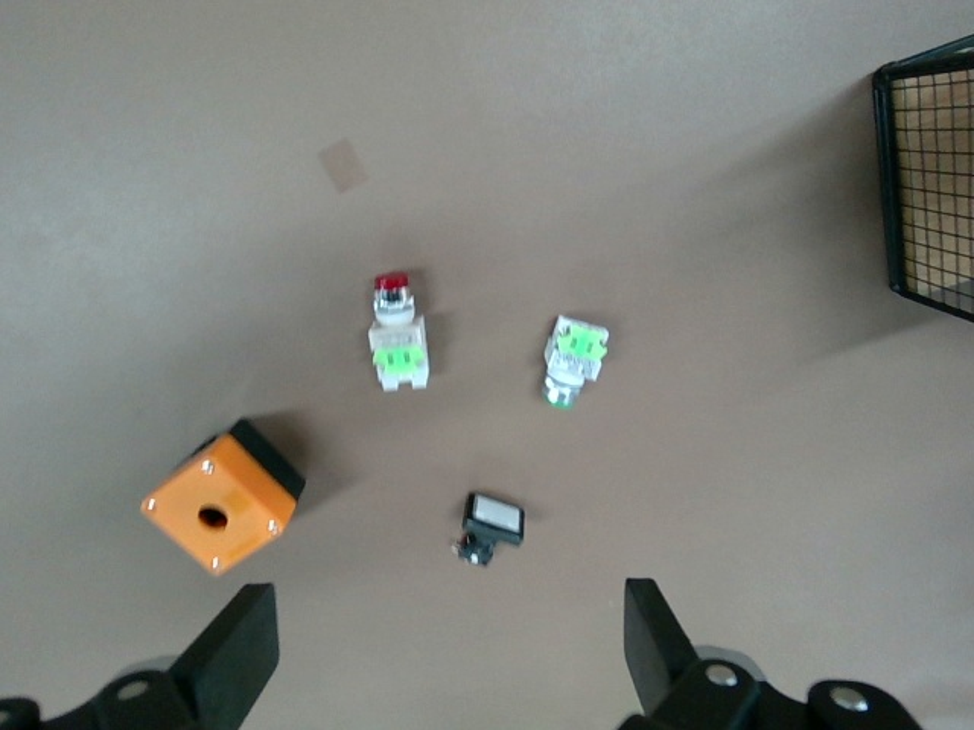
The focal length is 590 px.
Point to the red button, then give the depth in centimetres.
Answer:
(397,339), 41.3cm
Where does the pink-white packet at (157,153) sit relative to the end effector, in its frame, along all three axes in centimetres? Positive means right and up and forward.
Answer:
pink-white packet not visible
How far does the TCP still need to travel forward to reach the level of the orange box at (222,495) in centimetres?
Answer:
25.1
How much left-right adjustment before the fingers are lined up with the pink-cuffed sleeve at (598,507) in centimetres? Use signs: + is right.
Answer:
no pink-cuffed sleeve visible
